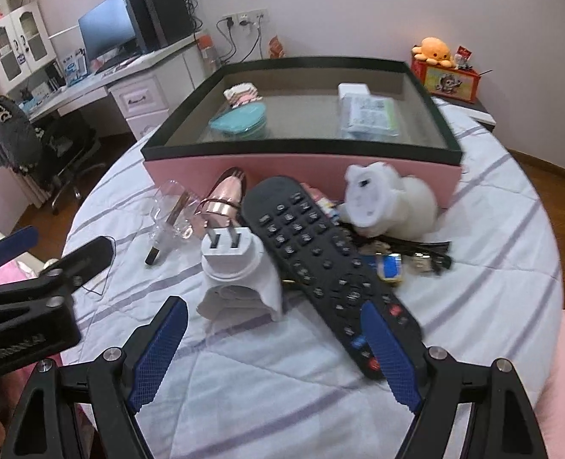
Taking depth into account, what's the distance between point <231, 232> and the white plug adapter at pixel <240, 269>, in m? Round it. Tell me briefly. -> Going straight from point <231, 232> to the white plug adapter at pixel <240, 269> covers 0.02 m.
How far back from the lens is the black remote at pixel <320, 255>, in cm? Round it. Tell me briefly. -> In this image, the depth of the black remote at pixel <320, 255> is roughly 16 cm.
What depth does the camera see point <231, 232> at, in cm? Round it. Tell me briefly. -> In this image, the depth of point <231, 232> is roughly 15 cm.
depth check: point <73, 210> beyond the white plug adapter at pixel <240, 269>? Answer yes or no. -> yes
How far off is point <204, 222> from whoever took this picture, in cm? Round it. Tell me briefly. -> From the viewpoint of this photo, point <204, 222> is 19 cm away.
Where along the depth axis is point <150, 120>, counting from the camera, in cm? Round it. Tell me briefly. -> The z-distance from the camera to point <150, 120> is 107 cm.
